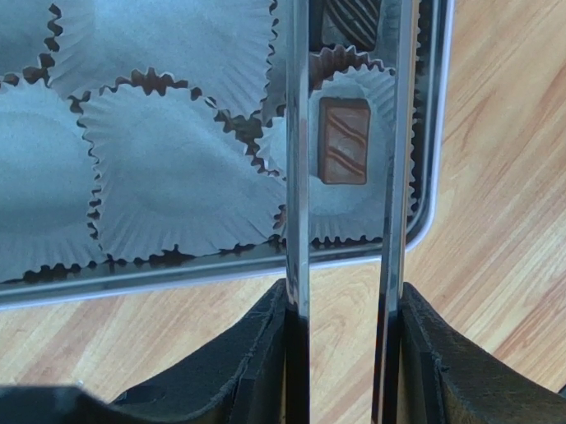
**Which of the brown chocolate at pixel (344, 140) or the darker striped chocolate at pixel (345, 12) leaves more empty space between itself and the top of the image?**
the brown chocolate

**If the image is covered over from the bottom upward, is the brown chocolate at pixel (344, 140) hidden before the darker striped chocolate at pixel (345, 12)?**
yes

